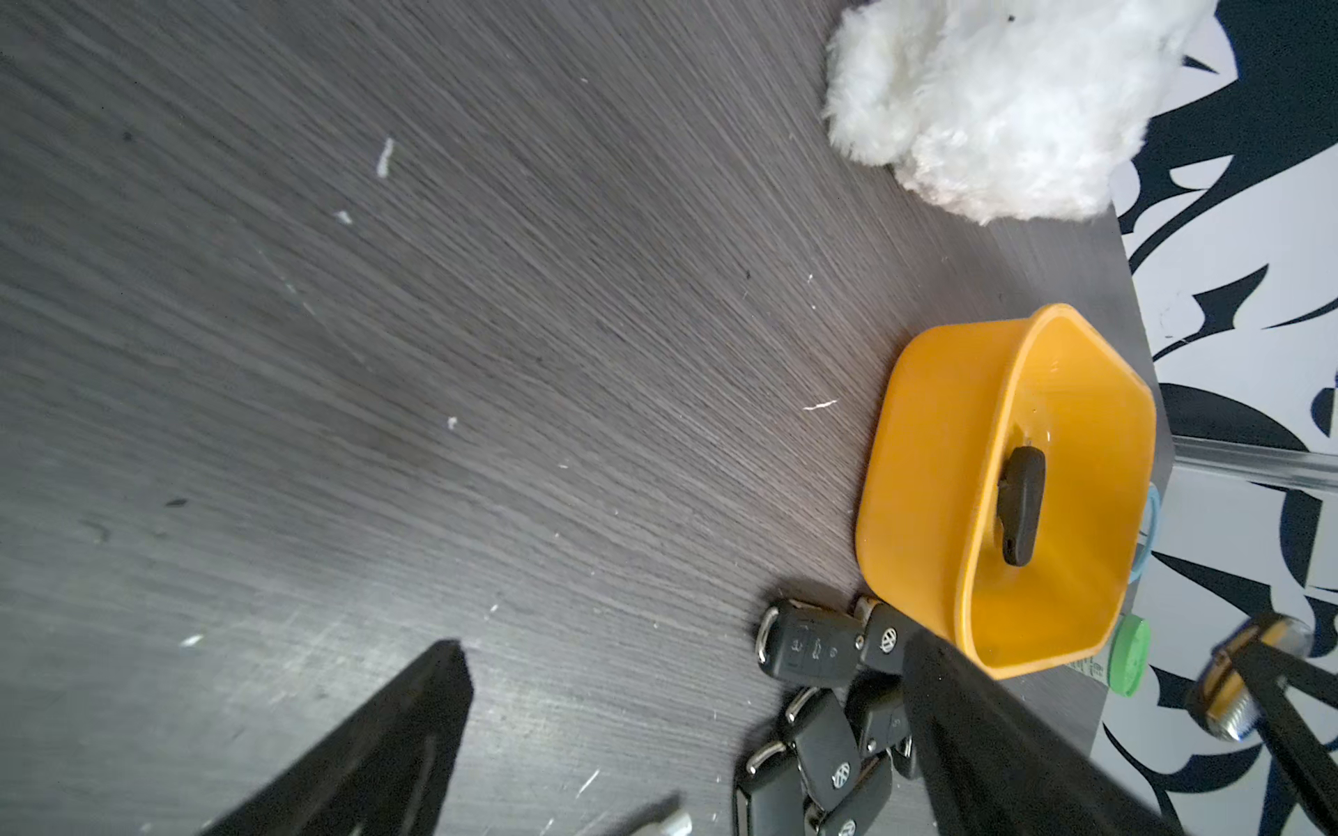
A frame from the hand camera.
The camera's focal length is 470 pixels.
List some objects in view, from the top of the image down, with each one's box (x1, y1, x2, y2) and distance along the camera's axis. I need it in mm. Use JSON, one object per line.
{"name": "white fluffy cloth", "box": [824, 0, 1215, 223], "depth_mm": 176}
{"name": "yellow plastic container", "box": [856, 304, 1155, 679], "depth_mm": 207}
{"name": "black car key", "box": [854, 597, 923, 676], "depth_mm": 252}
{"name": "black car key", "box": [755, 600, 864, 688], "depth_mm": 213}
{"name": "green bottle cap", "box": [1108, 614, 1151, 697], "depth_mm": 403}
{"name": "black car key", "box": [845, 677, 910, 757], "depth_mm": 254}
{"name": "black car key", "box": [781, 688, 860, 810], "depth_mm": 228}

